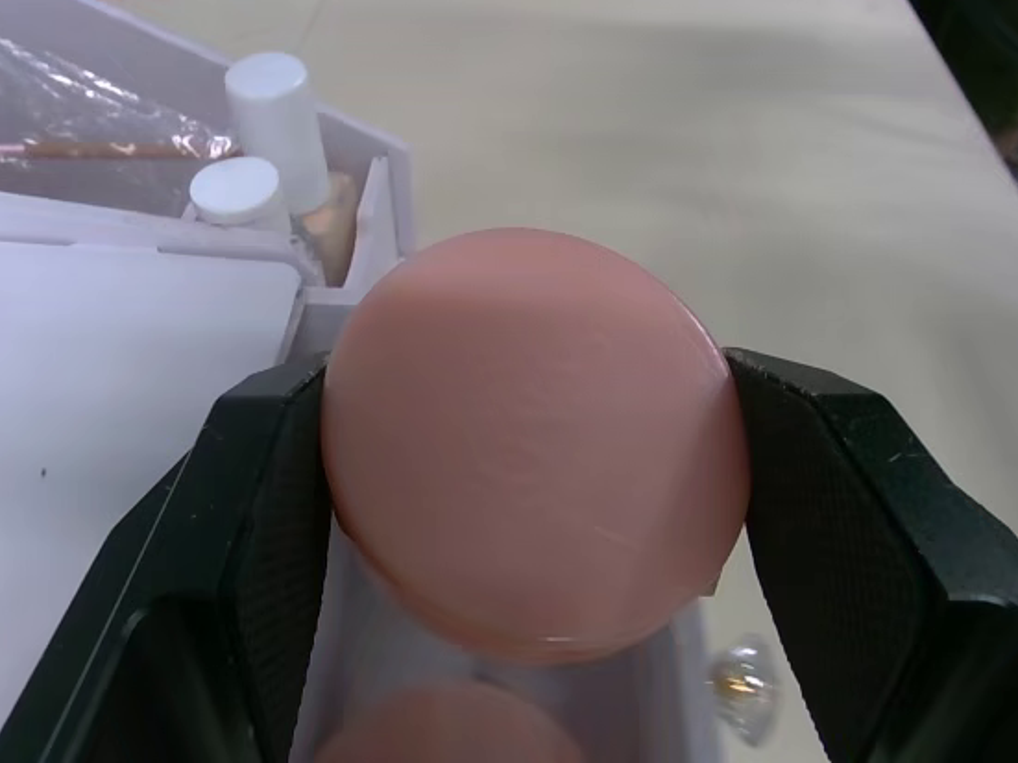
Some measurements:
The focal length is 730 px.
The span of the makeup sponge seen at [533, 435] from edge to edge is 49 mm.
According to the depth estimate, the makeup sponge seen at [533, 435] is 84 mm from the camera.
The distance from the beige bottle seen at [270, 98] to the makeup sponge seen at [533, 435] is 168 mm.
